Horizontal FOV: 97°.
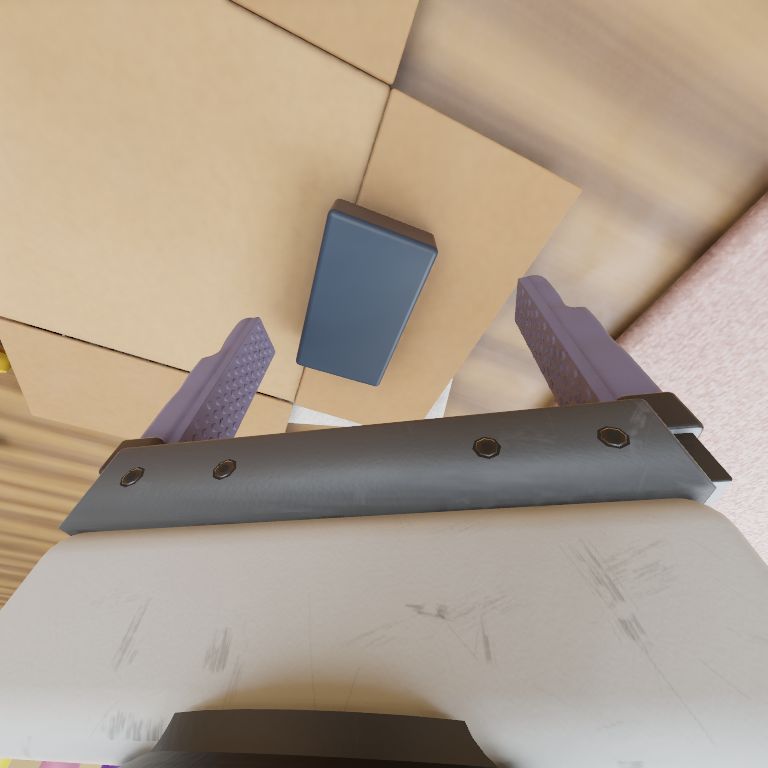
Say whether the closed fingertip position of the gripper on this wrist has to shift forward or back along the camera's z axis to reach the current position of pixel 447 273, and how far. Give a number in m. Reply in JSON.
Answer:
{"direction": "forward", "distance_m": 0.041}

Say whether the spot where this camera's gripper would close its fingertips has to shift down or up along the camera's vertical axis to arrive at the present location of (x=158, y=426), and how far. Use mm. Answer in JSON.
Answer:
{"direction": "down", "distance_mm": 42}

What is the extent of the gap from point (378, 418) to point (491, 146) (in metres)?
0.186

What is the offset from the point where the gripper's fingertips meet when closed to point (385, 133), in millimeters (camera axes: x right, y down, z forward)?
(0, -82, 0)

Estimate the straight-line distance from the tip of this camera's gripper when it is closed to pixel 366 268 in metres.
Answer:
0.032

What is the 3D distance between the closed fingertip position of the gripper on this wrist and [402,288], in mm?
29

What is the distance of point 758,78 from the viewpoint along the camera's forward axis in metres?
0.147

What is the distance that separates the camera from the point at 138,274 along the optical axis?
7.85 inches

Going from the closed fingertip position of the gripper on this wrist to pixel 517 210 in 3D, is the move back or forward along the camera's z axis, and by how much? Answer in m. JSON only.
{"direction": "forward", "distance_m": 0.019}

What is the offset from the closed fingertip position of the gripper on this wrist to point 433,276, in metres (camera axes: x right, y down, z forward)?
(0.027, -0.032, 0.042)

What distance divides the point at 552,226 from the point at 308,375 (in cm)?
17.4

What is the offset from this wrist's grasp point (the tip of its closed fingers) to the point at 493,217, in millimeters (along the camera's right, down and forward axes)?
(55, -55, 21)

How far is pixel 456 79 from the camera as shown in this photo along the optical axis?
0.150 metres

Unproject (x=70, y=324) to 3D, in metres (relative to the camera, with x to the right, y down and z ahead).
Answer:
(-0.208, -0.039, 0.223)

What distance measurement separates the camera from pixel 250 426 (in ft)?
0.917

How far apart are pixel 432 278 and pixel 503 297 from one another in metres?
0.044

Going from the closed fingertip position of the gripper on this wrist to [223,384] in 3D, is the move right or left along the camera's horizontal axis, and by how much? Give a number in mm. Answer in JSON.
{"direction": "left", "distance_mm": 58}

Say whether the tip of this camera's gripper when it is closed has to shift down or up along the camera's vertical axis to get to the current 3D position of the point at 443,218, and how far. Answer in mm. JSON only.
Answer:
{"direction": "up", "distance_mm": 55}

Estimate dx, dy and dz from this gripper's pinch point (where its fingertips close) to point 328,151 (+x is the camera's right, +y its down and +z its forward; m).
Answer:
(-0.027, -0.079, 0.007)

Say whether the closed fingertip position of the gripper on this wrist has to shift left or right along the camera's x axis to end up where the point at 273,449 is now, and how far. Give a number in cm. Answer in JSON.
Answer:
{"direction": "left", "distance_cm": 2.3}
